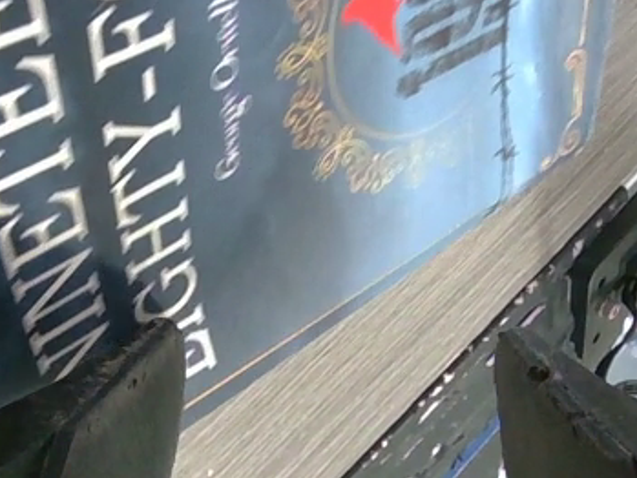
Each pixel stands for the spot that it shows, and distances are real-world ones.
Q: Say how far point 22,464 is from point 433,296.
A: ~186 millimeters
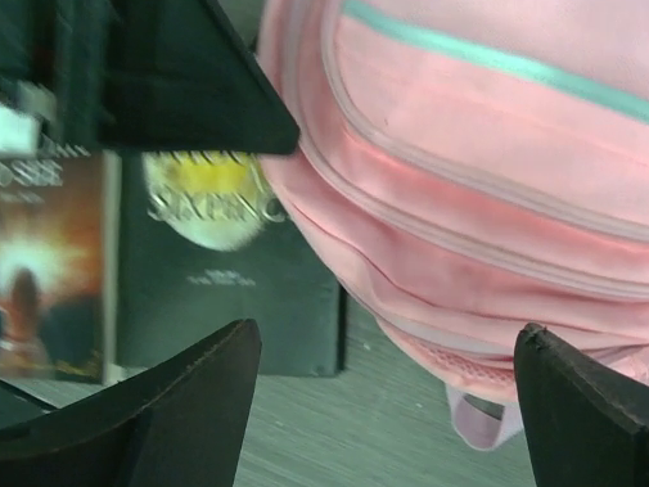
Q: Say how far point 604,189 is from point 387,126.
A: ~108 millimeters
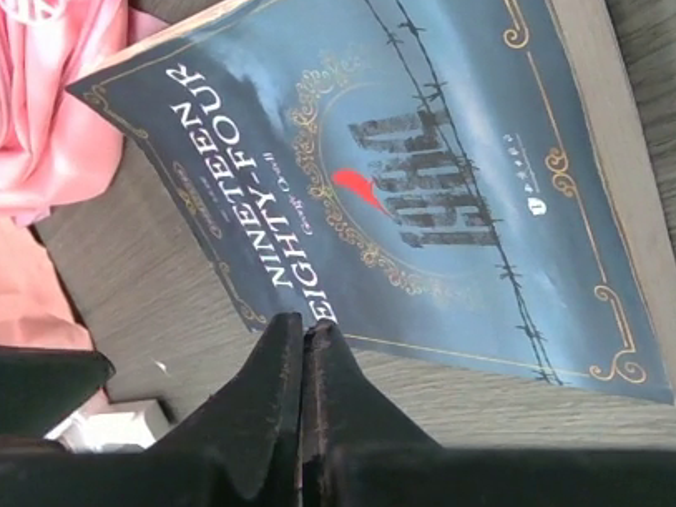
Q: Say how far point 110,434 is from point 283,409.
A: ~592 millimeters
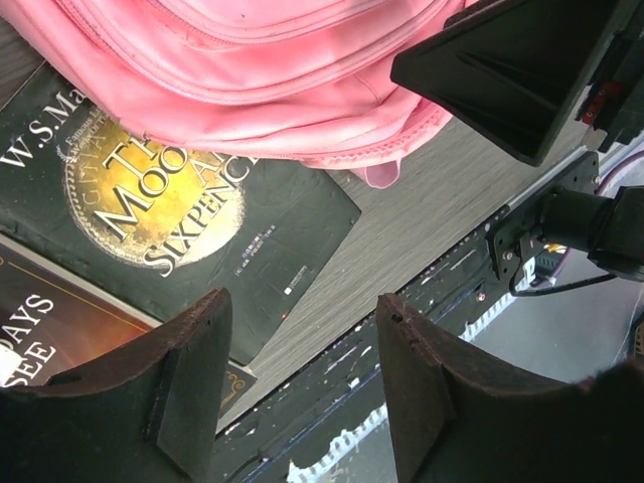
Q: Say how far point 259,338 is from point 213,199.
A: ~113 millimeters
